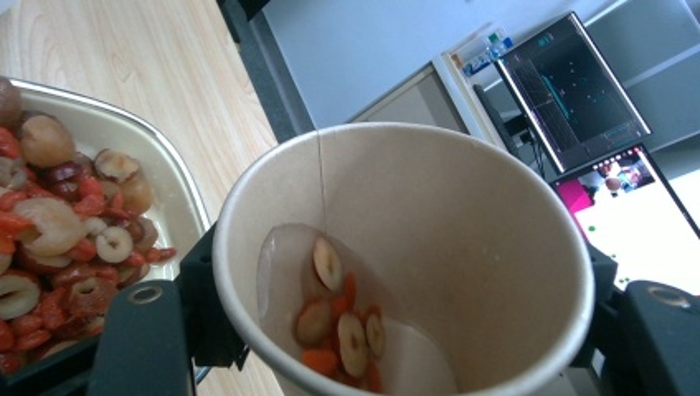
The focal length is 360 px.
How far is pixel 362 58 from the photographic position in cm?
152.1

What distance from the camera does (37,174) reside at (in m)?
0.142

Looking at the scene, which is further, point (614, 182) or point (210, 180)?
point (614, 182)

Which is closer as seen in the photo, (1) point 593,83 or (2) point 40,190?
(2) point 40,190

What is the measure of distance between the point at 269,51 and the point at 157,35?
1454 millimetres

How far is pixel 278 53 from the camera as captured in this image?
172.9 cm

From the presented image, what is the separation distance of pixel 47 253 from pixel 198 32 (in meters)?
0.426

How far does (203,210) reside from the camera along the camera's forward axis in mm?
190

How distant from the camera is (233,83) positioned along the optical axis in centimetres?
47.3

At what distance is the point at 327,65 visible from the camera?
160.7 centimetres

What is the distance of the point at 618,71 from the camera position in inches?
62.86

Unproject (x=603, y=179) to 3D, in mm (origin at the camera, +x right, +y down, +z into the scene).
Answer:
(1048, -77, 1466)

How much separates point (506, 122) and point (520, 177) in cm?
181.9

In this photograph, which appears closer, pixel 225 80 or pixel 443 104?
pixel 225 80

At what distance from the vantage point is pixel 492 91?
1780 mm

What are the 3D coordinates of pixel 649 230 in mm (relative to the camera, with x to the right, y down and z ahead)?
(1186, 128, 1404)

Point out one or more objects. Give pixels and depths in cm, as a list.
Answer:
- tan paper cup [403,254]: 12.5 cm

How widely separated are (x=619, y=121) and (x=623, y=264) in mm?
583
